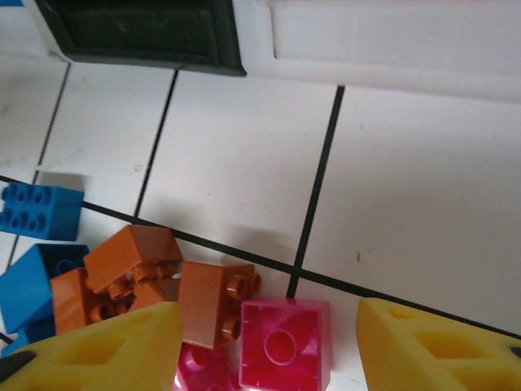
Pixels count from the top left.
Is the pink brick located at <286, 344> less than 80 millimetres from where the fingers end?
yes
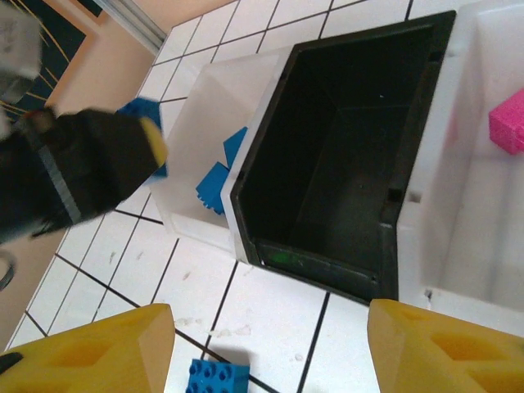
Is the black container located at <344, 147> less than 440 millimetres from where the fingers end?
yes
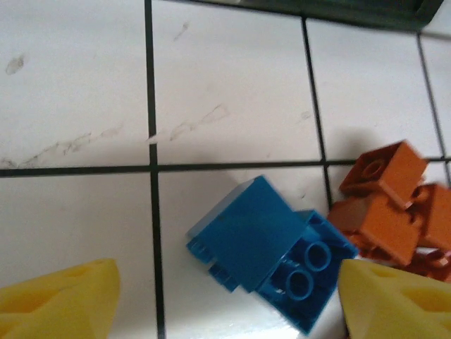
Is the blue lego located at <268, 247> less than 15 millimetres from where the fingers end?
no
